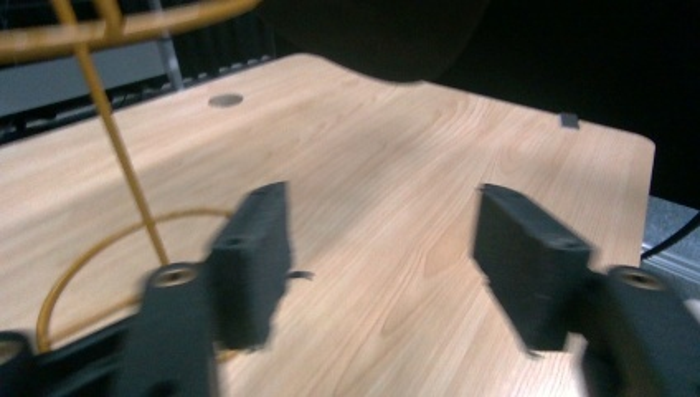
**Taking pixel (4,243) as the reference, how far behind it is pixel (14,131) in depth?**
140.1 centimetres farther.

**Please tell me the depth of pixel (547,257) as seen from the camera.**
The depth is 7.1 centimetres.

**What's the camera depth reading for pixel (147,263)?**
Close to 27.1 centimetres.

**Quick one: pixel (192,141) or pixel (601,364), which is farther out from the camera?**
Pixel (192,141) is further.

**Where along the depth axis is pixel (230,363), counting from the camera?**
Approximately 20.9 centimetres.

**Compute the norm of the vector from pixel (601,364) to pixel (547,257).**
Around 2.0 centimetres.

